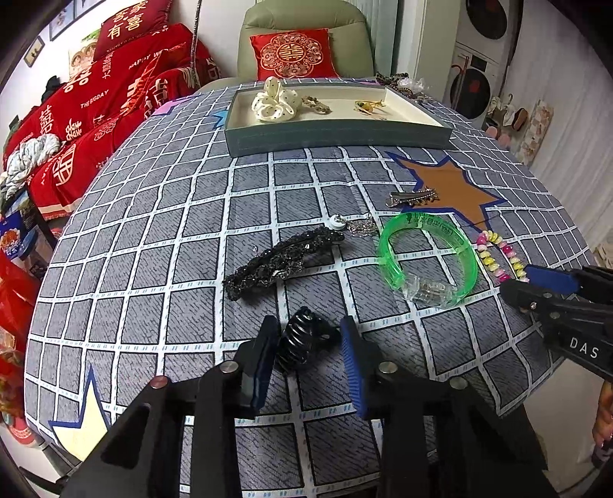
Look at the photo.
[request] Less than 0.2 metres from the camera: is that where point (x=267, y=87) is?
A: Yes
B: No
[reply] B
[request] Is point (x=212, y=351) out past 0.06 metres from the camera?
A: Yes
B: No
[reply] A
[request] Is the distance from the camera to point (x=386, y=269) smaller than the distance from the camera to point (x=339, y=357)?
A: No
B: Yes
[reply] A
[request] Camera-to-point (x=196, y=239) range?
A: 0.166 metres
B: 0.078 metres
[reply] A
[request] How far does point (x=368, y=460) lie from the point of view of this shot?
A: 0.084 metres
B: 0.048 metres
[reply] A
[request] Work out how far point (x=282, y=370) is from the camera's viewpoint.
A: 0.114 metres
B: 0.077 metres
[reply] A
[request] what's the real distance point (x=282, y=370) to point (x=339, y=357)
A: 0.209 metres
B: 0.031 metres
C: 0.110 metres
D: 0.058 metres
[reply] B
